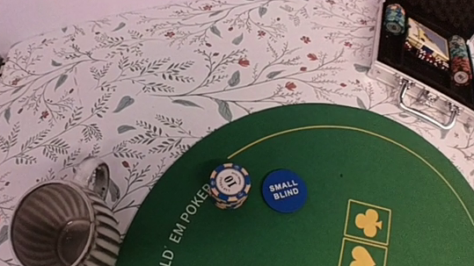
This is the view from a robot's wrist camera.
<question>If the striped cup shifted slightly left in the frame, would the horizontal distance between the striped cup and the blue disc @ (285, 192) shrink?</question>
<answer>no</answer>
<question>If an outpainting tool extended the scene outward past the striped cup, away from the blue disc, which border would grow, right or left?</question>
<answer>left</answer>
